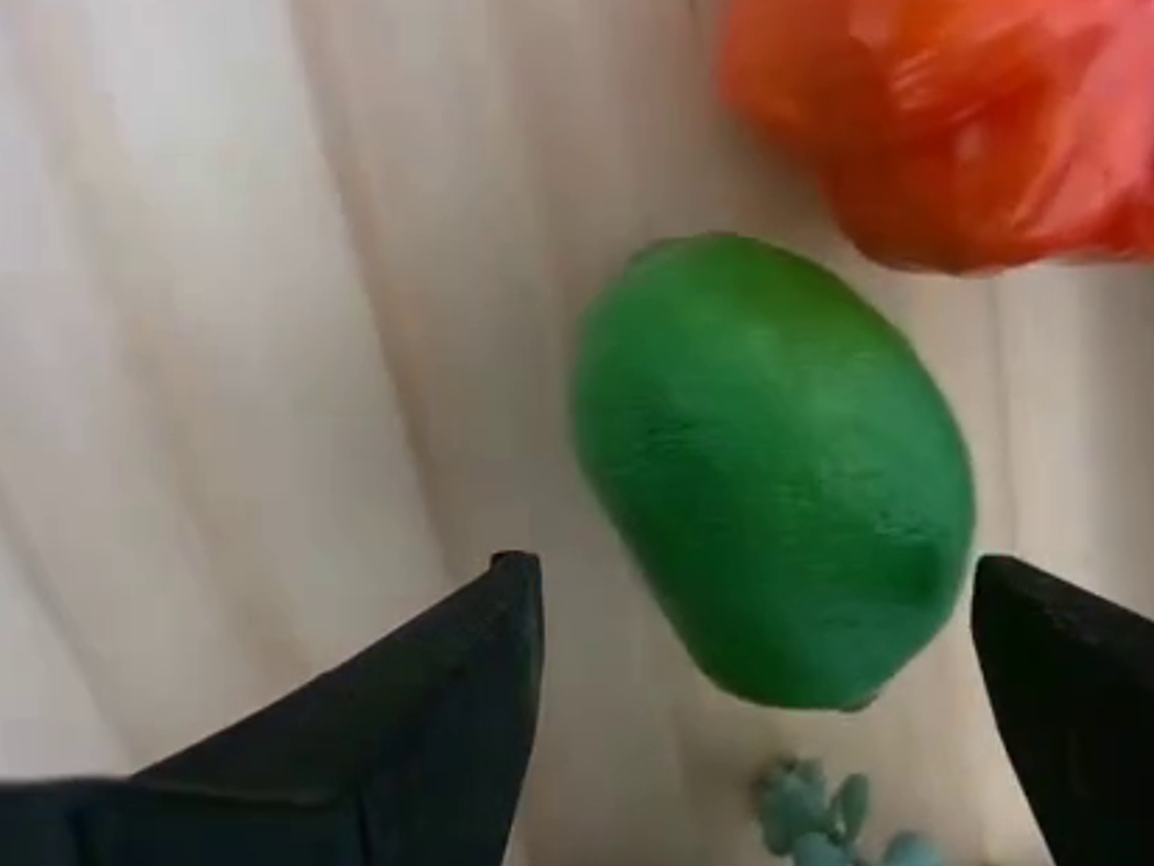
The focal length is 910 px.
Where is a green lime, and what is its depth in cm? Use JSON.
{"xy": [772, 470], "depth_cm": 10.2}
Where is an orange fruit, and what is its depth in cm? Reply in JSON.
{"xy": [1060, 65], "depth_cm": 8.8}
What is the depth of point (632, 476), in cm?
11.0
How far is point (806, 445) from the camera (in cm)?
10.2
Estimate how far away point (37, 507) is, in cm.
12.1
